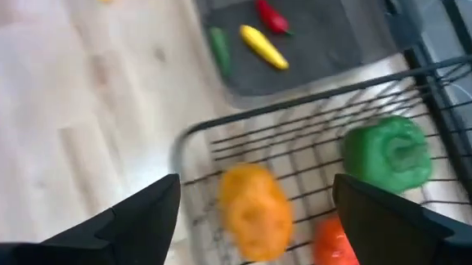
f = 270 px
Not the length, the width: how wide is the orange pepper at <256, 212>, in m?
0.060 m.

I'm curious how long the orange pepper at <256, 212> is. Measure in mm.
90 mm.

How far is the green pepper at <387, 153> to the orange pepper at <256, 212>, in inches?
4.9 in.

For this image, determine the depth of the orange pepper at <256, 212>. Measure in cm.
22.8 cm.

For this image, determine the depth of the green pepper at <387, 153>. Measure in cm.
23.2 cm.

